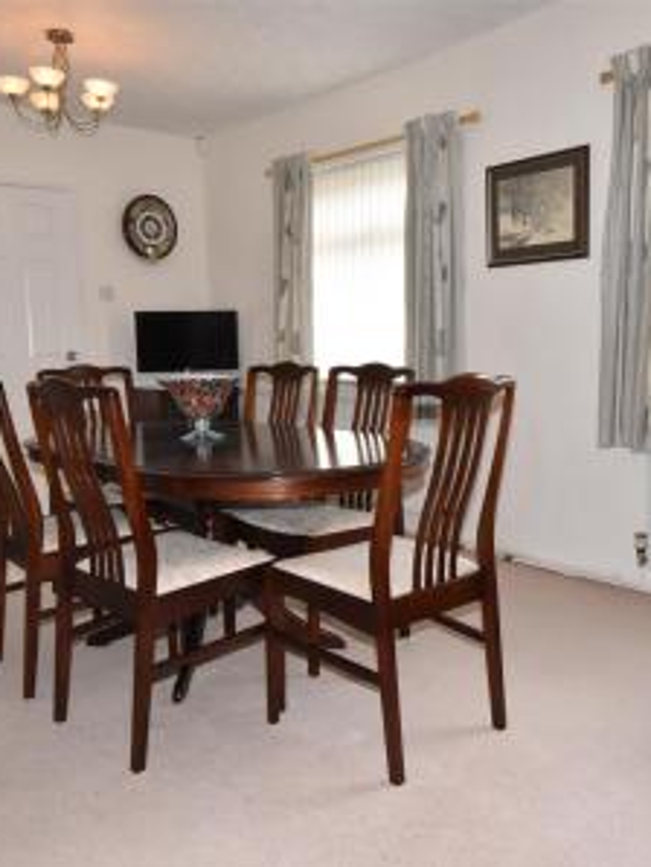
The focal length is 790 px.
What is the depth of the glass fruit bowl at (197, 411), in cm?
271.1
